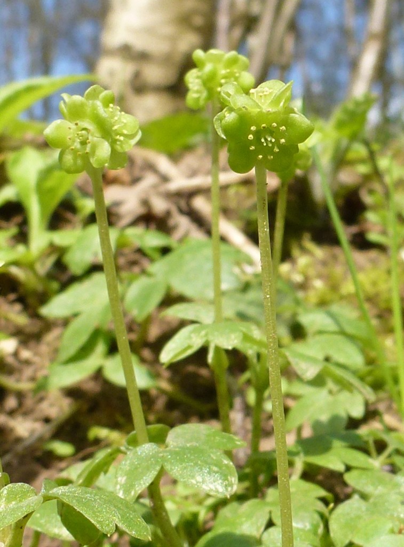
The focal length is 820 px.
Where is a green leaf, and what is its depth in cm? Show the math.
Position in the image: (38, 190)
Edge pixels: (31, 147), (41, 249)
Size in pixels = √((41 − 31)² + (249 − 147)²) = 102 px
Physical size ≈ 1.9 cm
Distance = focal length × physical size / size in pixels = 820 × 1.9 / 102 = 15.3 cm
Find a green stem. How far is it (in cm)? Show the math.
Position in the image: (216, 267)
Edge pixels: (213, 100), (227, 431)
Size in pixels = √((227 − 213)² + (431 − 100)²) = 331 px
Physical size ≈ 3.7 cm
Distance = focal length × physical size / size in pixels = 820 × 3.7 / 331 = 9.2 cm
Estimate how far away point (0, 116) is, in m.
0.15
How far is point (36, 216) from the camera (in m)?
0.15
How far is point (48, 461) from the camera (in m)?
0.12
